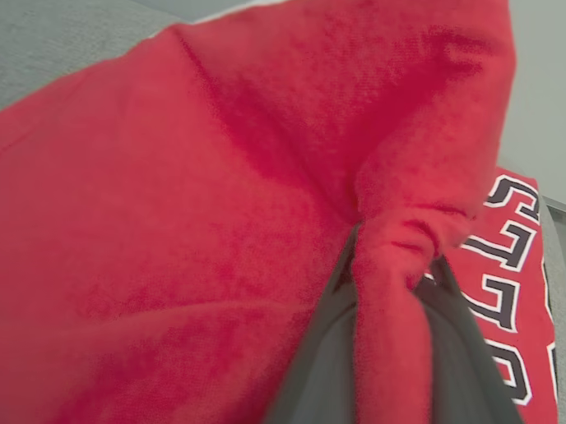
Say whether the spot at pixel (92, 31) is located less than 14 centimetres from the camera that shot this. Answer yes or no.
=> no
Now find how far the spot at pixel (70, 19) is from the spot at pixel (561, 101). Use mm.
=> roughly 595 millimetres
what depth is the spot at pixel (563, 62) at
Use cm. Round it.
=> roughly 47 centimetres
